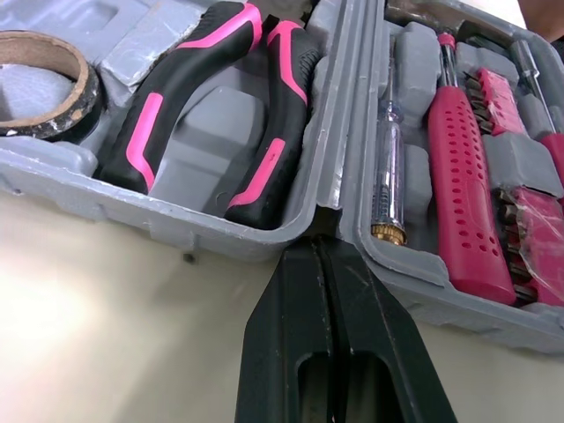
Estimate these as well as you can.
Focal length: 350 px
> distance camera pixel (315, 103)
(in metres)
roughly 0.121 metres
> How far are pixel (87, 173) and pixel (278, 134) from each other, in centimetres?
roughly 5.3 centimetres
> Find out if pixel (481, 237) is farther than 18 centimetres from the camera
no
